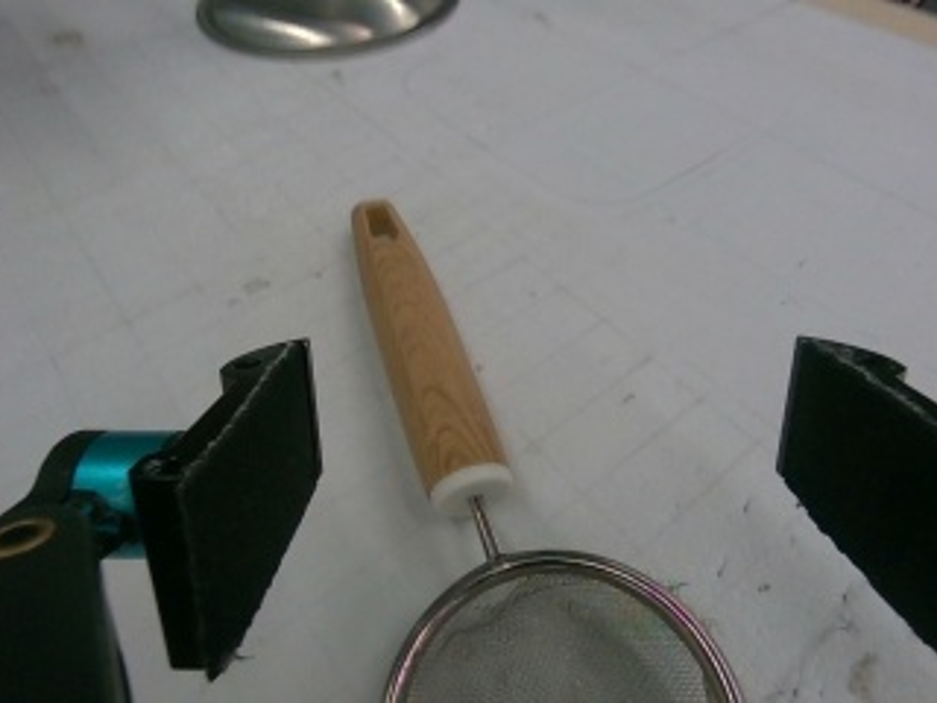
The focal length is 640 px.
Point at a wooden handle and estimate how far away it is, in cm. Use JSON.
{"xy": [449, 432], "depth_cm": 15.1}
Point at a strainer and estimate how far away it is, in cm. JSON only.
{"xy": [554, 625], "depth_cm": 14.1}
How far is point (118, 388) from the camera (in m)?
0.188
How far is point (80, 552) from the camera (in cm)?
5.6
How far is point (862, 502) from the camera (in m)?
0.083
